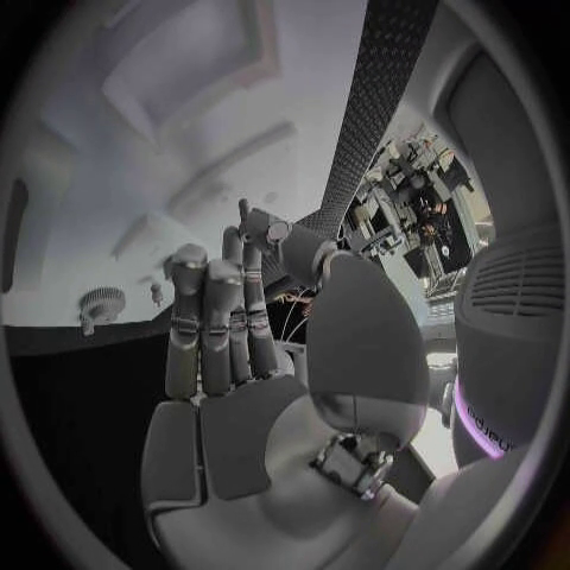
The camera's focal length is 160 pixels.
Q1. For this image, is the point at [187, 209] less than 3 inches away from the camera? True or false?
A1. false

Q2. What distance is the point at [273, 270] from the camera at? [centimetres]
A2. I'd estimate 48.0 centimetres.

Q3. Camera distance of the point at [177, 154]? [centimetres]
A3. Maybe 7.5 centimetres.

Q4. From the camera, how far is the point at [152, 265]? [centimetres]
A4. 14.4 centimetres from the camera.

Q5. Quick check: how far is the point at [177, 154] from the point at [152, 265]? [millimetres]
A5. It comes to 116 millimetres.

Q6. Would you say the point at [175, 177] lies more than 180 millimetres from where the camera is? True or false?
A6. false

